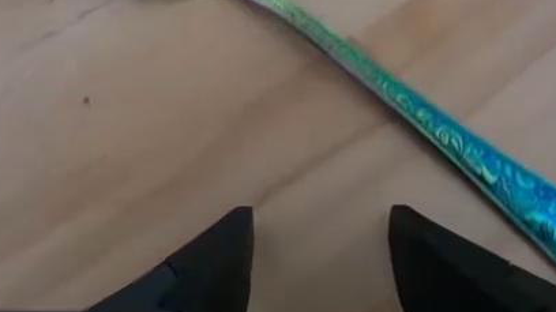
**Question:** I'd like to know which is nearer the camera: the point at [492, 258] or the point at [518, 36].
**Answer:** Looking at the point at [492, 258] and the point at [518, 36], what sits nearer the lens is the point at [492, 258].

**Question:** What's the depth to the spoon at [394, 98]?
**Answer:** The spoon at [394, 98] has a depth from the camera of 96 mm.

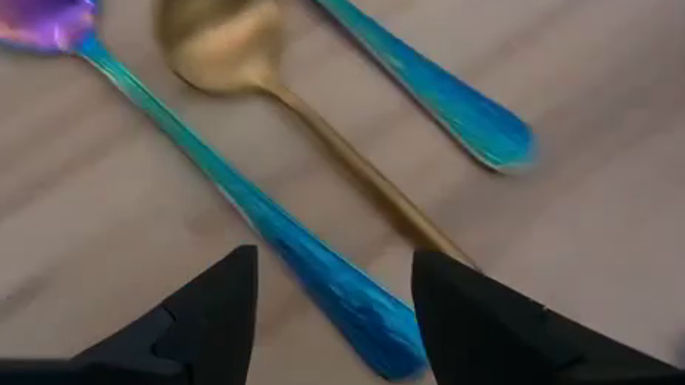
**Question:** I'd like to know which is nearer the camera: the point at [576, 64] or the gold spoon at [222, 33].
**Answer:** Looking at the point at [576, 64] and the gold spoon at [222, 33], what sits nearer the lens is the gold spoon at [222, 33].

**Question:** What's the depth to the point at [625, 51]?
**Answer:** The point at [625, 51] has a depth from the camera of 167 mm.

